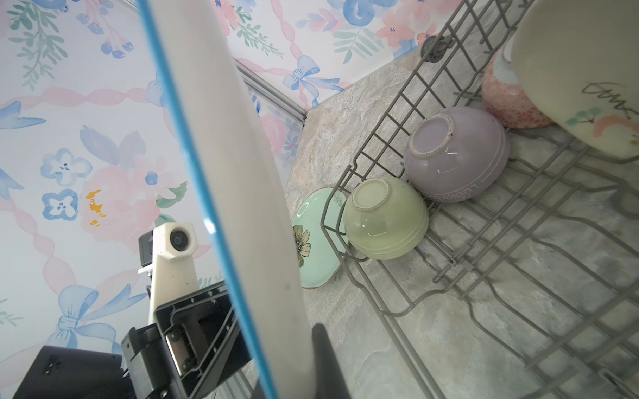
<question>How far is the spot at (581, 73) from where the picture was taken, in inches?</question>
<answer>The depth is 7.9 inches.</answer>
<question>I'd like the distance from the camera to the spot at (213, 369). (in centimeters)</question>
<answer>Roughly 15.3 centimeters from the viewpoint.</answer>
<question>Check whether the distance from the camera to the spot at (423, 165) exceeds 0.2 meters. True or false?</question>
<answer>true</answer>
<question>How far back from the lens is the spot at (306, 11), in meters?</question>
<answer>It's roughly 0.494 meters from the lens.</answer>
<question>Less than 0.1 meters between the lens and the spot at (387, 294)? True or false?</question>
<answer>false</answer>
